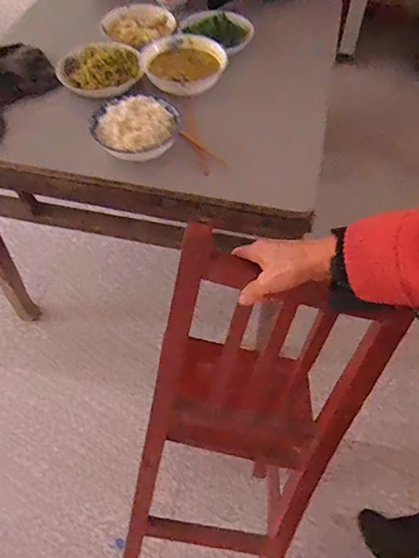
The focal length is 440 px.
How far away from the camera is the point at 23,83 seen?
92.4cm

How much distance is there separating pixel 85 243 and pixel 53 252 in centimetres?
11.2

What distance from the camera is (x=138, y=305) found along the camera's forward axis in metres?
1.412

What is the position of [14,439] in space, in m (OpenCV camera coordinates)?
(-0.534, 0.439, 1.193)

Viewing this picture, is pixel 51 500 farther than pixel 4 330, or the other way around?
pixel 4 330

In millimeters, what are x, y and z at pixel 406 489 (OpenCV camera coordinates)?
(514, 551, 1139)

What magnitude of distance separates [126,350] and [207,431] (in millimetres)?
663

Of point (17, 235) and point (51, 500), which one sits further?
point (17, 235)

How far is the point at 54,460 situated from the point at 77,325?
0.402m

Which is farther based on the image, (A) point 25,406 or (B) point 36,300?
(B) point 36,300

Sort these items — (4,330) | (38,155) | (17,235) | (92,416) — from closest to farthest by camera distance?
(38,155)
(92,416)
(4,330)
(17,235)

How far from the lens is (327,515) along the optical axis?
3.637 ft

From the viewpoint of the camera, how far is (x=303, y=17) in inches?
47.96

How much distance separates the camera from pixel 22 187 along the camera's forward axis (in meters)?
0.871

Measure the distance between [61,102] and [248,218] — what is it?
1.681ft

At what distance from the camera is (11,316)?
4.606 feet

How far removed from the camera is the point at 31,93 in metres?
0.938

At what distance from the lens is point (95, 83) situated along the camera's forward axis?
0.893 meters

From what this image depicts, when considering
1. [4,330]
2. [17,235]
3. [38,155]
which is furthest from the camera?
[17,235]

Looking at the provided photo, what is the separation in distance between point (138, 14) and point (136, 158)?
510 mm

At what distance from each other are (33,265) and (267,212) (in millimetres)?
993

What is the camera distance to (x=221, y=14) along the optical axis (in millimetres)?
1012

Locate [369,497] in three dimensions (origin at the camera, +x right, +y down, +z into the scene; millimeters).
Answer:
(416, 570, 1135)
